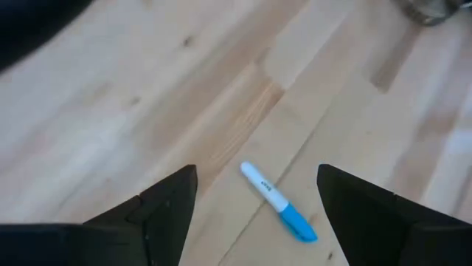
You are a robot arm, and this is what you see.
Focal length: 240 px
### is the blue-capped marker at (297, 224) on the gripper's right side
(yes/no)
yes

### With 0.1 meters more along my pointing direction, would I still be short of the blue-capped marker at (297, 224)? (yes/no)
no

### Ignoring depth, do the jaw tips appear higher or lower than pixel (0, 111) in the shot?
lower

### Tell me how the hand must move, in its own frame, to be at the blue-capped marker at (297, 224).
right by 0.039 meters / down by 0.082 meters / forward by 0.063 meters

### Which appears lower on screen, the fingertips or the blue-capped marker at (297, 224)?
the blue-capped marker at (297, 224)

